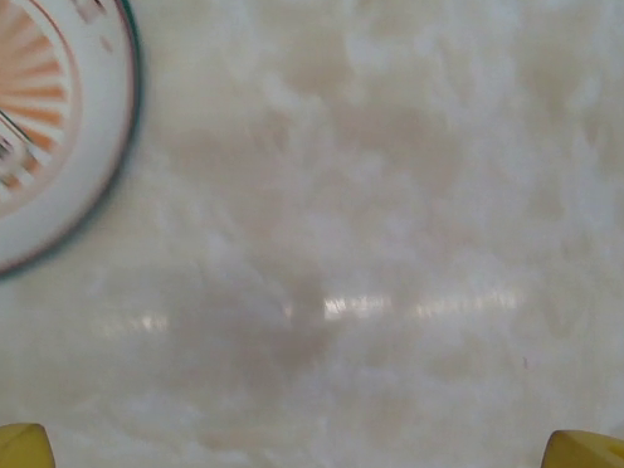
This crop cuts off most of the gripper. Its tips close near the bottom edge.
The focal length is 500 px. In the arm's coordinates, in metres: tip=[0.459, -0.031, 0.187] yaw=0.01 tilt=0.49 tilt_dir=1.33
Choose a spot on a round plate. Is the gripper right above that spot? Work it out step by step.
Round plate: pixel (19, 63)
Going straight down, the gripper lands at: (253, 344)
Offset right in the picture: about -0.118 m
Offset up in the picture: about 0.142 m
Picture right, in the arm's axes = (cos(yaw), sin(yaw)) = (cos(0.01), sin(0.01)) = (1.000, 0.010)
Picture up, in the arm's axes = (-sin(yaw), cos(yaw)) = (-0.010, 1.000)
Move = offset right * picture right + offset up * picture up = -0.118 * (1.000, 0.010) + 0.142 * (-0.010, 1.000) = (-0.119, 0.141) m
Target = tip + move = (0.459, -0.031) + (-0.119, 0.141) = (0.340, 0.110) m
Distance to move = sqrt((-0.119)^2 + 0.141^2) = 0.185 m
Lined up (within 0.02 m)? 0.185 >= 0.02, so no
